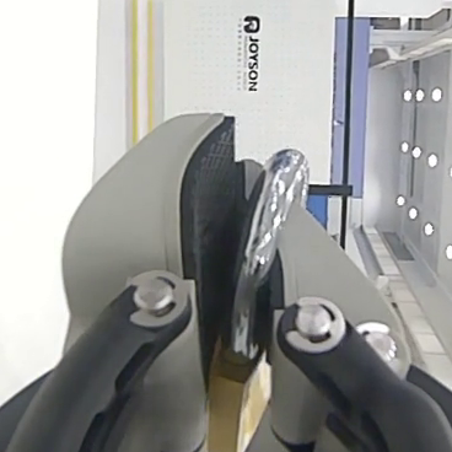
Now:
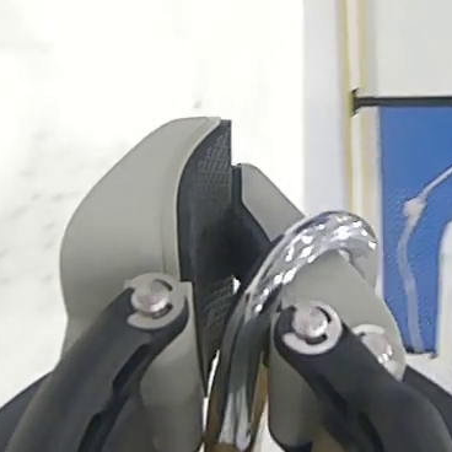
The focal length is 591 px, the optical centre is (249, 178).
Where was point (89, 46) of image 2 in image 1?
out of view
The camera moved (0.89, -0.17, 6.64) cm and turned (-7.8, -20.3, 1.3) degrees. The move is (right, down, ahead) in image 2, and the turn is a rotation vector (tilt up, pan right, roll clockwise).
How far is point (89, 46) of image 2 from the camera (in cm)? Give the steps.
Match in image 1: out of view, so can't triangulate
Depth: about 31.9 cm
